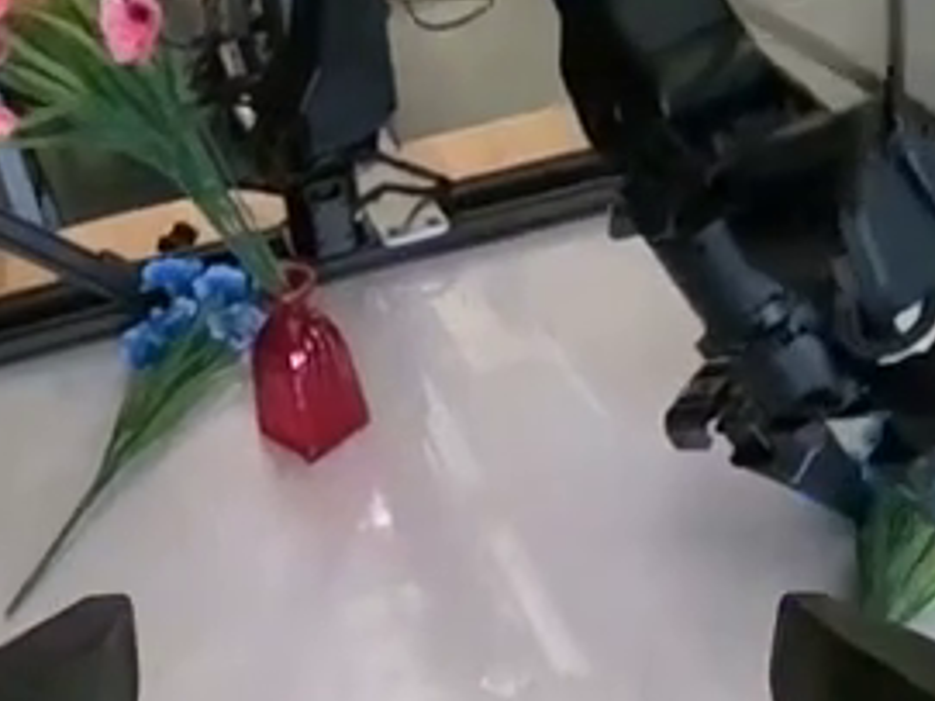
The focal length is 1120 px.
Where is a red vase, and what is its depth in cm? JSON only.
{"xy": [308, 395], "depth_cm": 66.3}
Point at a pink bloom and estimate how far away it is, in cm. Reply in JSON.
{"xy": [125, 5], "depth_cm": 46.9}
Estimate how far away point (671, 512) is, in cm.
61.2
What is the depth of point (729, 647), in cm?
54.1
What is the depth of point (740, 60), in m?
0.469
